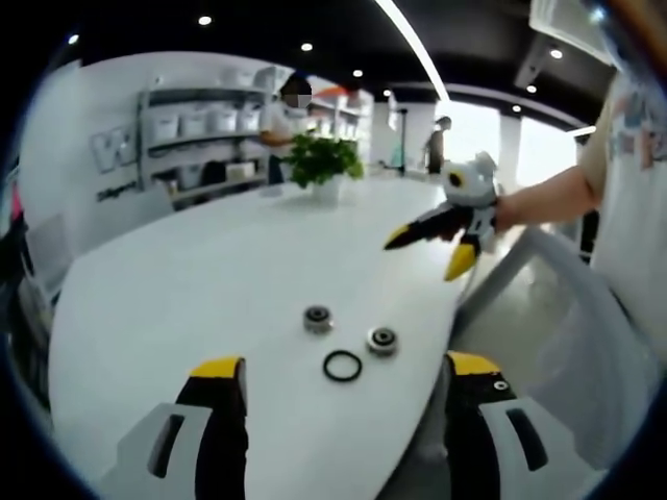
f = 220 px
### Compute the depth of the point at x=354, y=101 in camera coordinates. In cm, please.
339.6

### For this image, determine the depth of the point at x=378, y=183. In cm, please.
145.0

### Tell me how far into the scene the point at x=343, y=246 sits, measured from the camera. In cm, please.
55.0

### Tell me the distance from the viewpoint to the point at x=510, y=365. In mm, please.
825

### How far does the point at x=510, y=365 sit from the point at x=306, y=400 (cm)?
121.6

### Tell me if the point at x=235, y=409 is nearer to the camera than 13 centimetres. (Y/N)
Y.

